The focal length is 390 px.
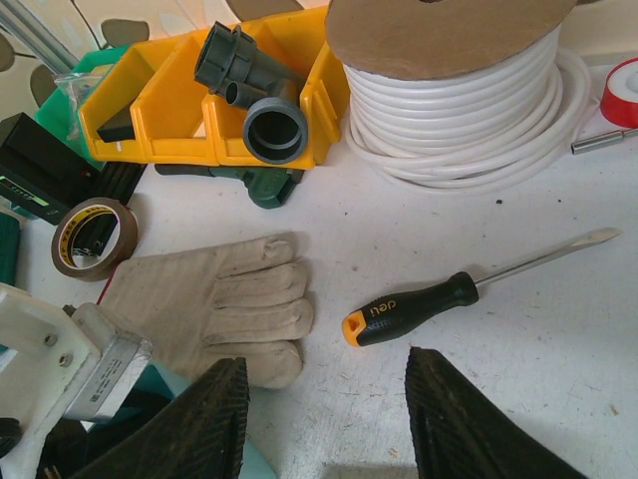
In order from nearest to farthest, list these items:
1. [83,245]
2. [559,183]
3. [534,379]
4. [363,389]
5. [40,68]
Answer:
[534,379], [363,389], [559,183], [83,245], [40,68]

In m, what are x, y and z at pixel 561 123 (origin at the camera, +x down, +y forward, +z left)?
(-0.086, 0.287, -0.184)

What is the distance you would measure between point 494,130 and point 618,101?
0.325ft

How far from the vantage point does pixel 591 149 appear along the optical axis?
0.298m

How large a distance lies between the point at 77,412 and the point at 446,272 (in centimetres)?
24.4

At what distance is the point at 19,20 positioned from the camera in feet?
1.915

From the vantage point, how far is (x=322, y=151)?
1.279 feet

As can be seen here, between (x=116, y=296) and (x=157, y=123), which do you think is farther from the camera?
(x=157, y=123)

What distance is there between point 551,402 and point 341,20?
0.301m

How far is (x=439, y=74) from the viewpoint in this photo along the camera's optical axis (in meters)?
0.242

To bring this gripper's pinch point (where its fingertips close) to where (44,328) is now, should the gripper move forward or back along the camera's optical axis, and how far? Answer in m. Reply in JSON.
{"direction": "forward", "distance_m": 0.078}

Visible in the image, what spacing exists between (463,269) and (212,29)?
30.6 centimetres

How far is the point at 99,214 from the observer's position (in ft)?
1.543

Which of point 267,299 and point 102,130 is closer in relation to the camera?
point 267,299

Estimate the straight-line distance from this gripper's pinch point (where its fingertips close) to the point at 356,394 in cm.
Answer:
19.6

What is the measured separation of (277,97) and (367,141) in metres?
0.088

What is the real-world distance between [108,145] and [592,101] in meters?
0.541

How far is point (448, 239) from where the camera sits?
307mm

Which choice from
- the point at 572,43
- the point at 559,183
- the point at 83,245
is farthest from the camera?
the point at 83,245

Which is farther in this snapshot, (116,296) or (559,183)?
(116,296)

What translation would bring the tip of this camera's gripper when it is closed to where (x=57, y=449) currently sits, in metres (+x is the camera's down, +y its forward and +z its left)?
(0.068, 0.088, 0.125)

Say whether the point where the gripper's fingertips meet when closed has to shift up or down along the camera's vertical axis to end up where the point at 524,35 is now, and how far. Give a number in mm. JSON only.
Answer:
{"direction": "up", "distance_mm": 156}

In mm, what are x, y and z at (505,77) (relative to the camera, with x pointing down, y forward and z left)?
(-106, 252, -125)

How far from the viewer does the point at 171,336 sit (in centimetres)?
33.4

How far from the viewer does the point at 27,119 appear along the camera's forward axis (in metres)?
0.470

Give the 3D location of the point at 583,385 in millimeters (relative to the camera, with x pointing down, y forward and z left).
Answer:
(87, 227, -158)

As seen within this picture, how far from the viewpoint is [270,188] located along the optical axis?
0.385 meters
